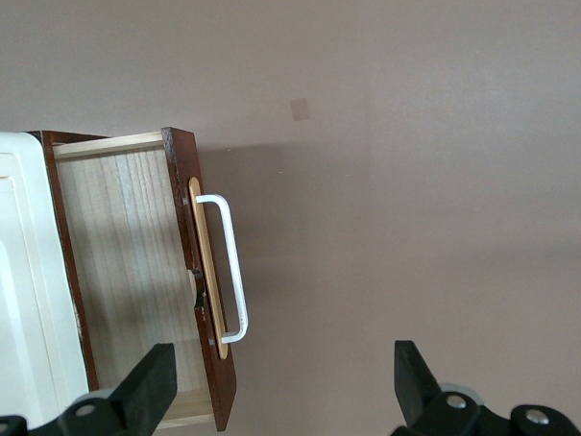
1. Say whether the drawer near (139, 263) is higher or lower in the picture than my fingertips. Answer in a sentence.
In the picture, the drawer near (139, 263) appears higher than the fingertips.
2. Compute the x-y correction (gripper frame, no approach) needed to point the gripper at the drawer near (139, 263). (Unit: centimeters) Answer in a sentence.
You'd move 17.7 centimetres left and 4.9 centimetres down.
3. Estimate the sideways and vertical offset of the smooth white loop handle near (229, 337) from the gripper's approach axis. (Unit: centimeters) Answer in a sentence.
It's 7.7 centimetres left and 12.9 centimetres down.
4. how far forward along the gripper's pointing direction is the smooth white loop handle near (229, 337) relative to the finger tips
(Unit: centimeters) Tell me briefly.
Still 23.2 centimetres.
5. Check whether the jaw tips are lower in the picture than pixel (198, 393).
No.
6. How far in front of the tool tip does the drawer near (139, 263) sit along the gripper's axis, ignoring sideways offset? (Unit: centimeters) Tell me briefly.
Roughly 24.9 centimetres ahead of the tips.
